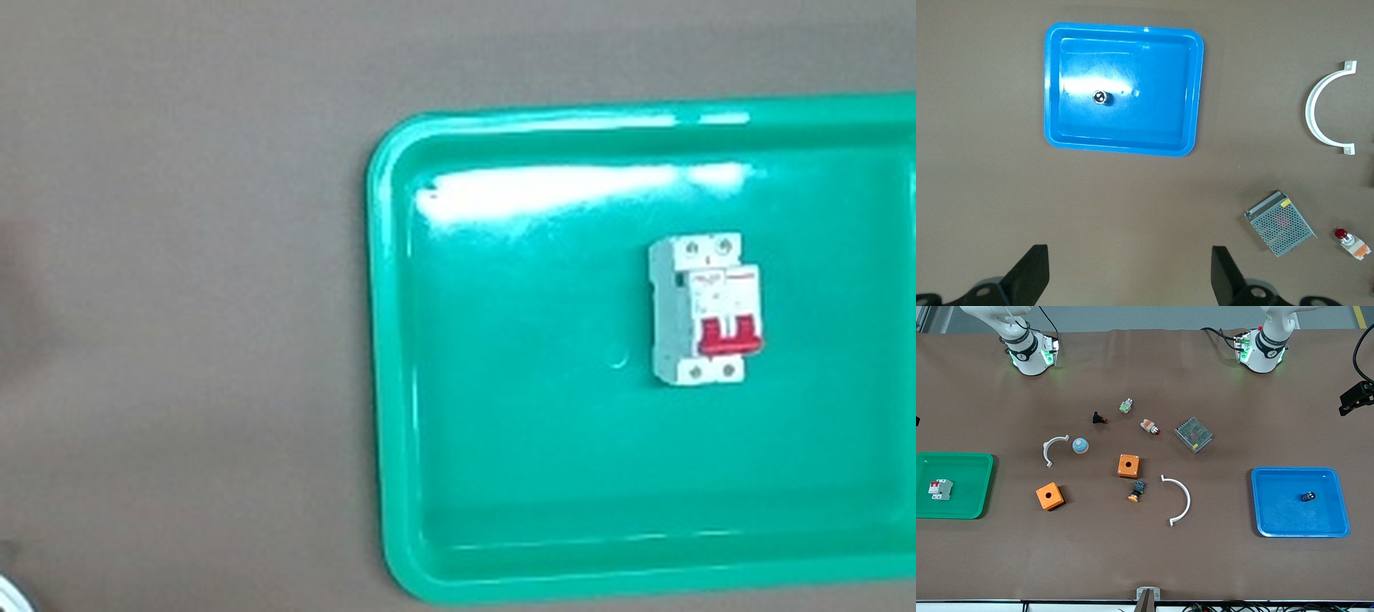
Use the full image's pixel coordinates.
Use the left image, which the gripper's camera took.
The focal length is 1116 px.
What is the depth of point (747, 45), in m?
0.597
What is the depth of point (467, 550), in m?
0.628
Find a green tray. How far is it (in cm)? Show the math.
Pixel: (539, 456)
Endpoints: (673, 105), (693, 590)
Size in pixels = √((693 − 673)² + (590 − 105)²) = 485 px
Physical size ≈ 26.0 cm
Distance from the camera = focal length × physical size / size in pixels = 1116 × 26.0 / 485 = 59.8 cm
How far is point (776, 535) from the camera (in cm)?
62.8
